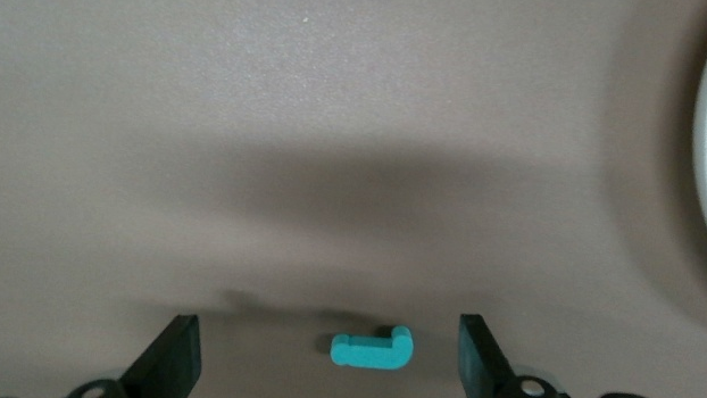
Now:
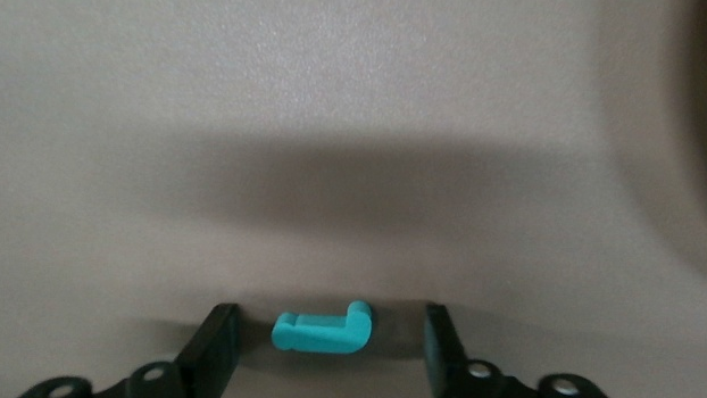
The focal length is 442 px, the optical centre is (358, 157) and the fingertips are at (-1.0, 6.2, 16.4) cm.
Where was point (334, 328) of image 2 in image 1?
[382, 348]
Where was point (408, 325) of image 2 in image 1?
[439, 333]
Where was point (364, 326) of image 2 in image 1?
[407, 347]
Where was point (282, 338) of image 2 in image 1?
[338, 355]
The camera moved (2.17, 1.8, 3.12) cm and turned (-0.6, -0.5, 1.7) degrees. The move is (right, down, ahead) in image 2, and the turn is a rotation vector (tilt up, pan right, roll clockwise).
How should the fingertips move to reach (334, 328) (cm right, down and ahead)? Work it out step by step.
Same point in image 1: (382, 348)
Lens distortion: small
Without the rotation = (382, 348) rotated by (0.6, 0.5, -1.7) degrees = (391, 342)
Parallax in x = 391 - 334 = 57 px
Pixels from centre = 391 - 358 = 33 px
Depth = (focal length * move right - pixels from centre * move ahead) / parallax = (442 * 2.17 - 33 * 3.12) / 57 = (959.14 - 102.96) / 57 = 856.18 / 57 = 15.0 cm
Right of the camera = (x - centre x) * depth / focal length = (334 - 358) * 15.0 / 442 = -0.8 cm
Down from the camera = (y - centre y) * depth / focal length = (328 - 157) * 15.0 / 442 = 5.8 cm
From the fingertips = (right, down, depth) - fingertips = (-0.8, 5.8, 15.0) - (-1.0, 6.2, 16.4) = (0.2, -0.4, -1.4) cm
Would closing now pinch that exact spot? yes
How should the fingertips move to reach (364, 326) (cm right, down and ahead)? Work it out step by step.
Same point in image 1: (407, 347)
Lens distortion: small
Without the rotation = (407, 347) rotated by (0.6, 0.5, -1.7) degrees = (416, 340)
Parallax in x = 416 - 364 = 52 px
Pixels from centre = 416 - 358 = 58 px
Depth = (focal length * move right - pixels from centre * move ahead) / parallax = (442 * 2.17 - 58 * 3.12) / 52 = (959.14 - 180.96) / 52 = 778.18 / 52 = 15.0 cm
Right of the camera = (x - centre x) * depth / focal length = (364 - 358) * 15.0 / 442 = 0.2 cm
Down from the camera = (y - centre y) * depth / focal length = (326 - 157) * 15.0 / 442 = 5.7 cm
From the fingertips = (right, down, depth) - fingertips = (0.2, 5.7, 15.0) - (-1.0, 6.2, 16.4) = (1.2, -0.5, -1.4) cm
Would closing now pinch that exact spot? yes
